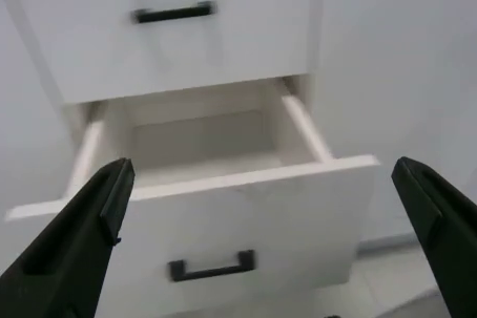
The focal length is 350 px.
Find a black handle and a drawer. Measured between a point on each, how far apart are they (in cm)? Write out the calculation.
Black handle: pixel (180, 276), depth ≈ 39.6 cm
Drawer: pixel (113, 57), depth ≈ 45.9 cm
Gap across the image ≈ 29.5 cm
Depth gap = 45.9 - 39.6 = 6.3 cm
Total distance = sqrt(gap across the image^2 + depth gap^2) = sqrt(29.5^2 + 6.3^2) = 30.2 cm
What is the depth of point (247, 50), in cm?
48.1
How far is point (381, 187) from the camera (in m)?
0.69
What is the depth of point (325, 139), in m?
0.60
